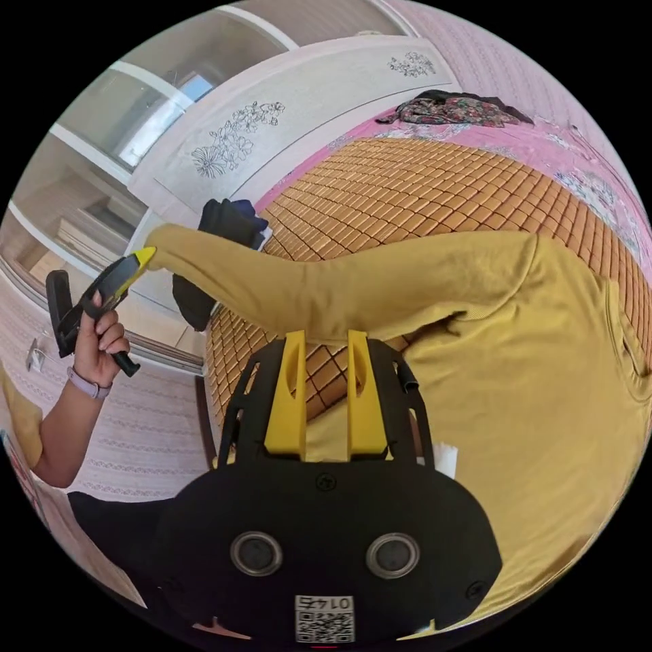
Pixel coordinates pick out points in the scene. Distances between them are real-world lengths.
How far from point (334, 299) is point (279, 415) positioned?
0.19 m

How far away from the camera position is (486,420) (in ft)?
0.42

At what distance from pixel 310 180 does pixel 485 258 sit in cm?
59.1

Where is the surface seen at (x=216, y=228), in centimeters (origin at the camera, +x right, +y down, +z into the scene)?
(-26.4, -25.0, 37.3)

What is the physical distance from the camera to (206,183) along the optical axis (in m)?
0.57

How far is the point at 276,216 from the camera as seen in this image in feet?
1.67

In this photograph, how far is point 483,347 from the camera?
0.15 m

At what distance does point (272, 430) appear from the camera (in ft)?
0.21

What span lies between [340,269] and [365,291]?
0.05 metres

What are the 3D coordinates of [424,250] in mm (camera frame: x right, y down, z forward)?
(125, -106, 212)

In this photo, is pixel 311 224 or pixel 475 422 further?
pixel 311 224

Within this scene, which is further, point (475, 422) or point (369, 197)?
point (369, 197)

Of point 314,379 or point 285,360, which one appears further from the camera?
point 314,379

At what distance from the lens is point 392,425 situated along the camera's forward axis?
6.4 centimetres

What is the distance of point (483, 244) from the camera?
0.17 m

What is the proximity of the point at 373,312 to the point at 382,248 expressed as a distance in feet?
0.31

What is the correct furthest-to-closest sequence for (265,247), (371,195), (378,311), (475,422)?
(265,247) > (371,195) > (378,311) > (475,422)

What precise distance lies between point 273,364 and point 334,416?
133 millimetres

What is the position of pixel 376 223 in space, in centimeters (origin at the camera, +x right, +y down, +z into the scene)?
(8.4, -18.6, 28.6)

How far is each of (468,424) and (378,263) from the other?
0.21 meters

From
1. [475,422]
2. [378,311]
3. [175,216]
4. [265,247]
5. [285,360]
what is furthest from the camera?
[175,216]

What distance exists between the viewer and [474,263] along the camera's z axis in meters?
0.18

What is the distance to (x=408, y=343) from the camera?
0.628 feet
